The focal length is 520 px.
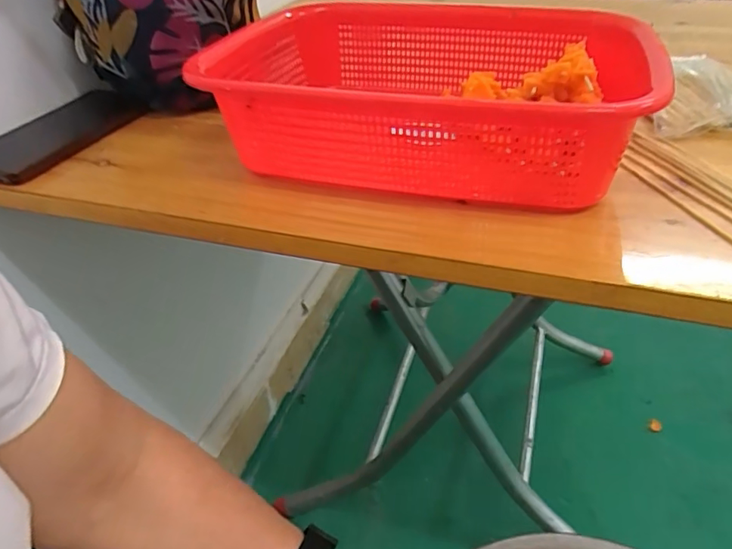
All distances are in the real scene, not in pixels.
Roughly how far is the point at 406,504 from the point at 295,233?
0.77m

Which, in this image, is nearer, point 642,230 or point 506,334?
point 642,230

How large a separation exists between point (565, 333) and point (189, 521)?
97.7 cm

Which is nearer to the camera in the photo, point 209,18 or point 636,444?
point 209,18

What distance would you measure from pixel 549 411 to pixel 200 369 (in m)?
0.74

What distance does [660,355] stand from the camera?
43.64 inches

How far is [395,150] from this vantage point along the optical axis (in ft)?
1.12

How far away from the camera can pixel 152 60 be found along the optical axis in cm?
48.1

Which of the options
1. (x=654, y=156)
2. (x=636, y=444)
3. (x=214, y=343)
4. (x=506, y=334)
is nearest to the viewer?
(x=654, y=156)

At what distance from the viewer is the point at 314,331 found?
116.0 cm

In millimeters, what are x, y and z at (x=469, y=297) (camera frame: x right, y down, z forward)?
(295, 63, 1457)

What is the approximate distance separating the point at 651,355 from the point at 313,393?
74.9 cm

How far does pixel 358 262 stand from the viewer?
0.35 meters

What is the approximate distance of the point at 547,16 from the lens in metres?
0.44

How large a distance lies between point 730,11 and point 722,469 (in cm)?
80.4

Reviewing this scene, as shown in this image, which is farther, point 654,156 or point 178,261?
point 178,261

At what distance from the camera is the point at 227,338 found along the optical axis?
0.78m

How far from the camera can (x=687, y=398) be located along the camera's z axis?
1.05m

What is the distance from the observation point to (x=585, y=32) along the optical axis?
43.5 cm

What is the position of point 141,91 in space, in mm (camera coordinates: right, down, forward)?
(-210, -174, 503)

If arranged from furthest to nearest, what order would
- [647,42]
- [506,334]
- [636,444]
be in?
[636,444], [506,334], [647,42]

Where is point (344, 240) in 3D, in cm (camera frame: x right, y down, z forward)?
(-1.3, -2.3, 34.4)

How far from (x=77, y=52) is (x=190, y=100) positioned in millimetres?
119
